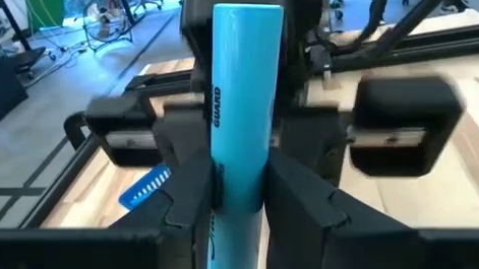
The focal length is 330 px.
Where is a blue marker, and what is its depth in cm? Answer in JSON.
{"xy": [248, 23], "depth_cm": 8.0}
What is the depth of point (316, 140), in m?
0.15
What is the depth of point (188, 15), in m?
0.15
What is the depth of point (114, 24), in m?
4.39
